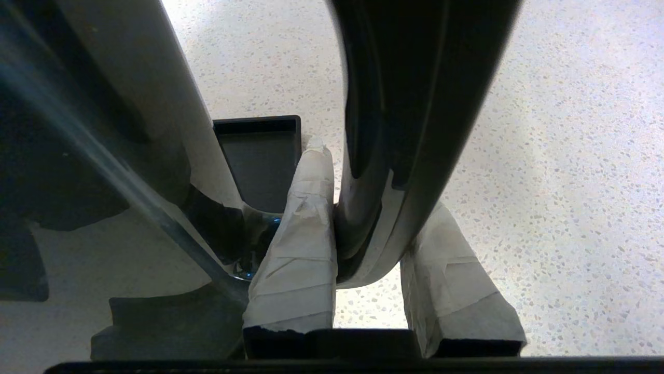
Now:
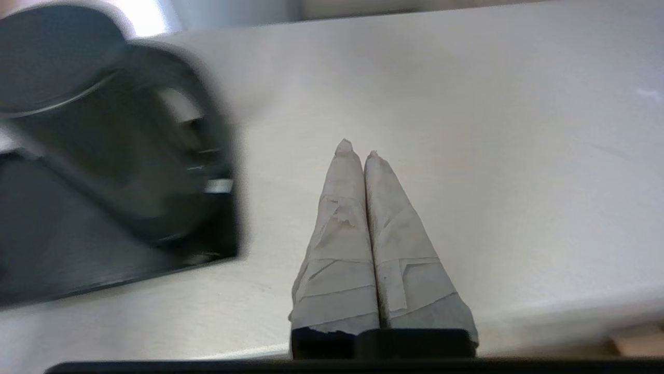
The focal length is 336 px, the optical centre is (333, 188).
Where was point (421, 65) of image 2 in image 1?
out of view
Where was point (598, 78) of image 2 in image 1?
out of view
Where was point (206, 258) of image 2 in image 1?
out of view
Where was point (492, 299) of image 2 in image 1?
out of view
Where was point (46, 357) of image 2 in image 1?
out of view
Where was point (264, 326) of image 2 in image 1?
out of view
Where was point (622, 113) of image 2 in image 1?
out of view
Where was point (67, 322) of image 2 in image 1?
out of view
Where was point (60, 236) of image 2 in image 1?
out of view
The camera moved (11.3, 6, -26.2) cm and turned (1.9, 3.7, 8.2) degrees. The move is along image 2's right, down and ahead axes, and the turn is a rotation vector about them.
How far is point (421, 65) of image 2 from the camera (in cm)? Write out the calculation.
In image 1: out of view, so can't triangulate
Depth: about 58.6 cm
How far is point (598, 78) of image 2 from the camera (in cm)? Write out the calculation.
In image 1: out of view, so can't triangulate
Depth: about 56.9 cm
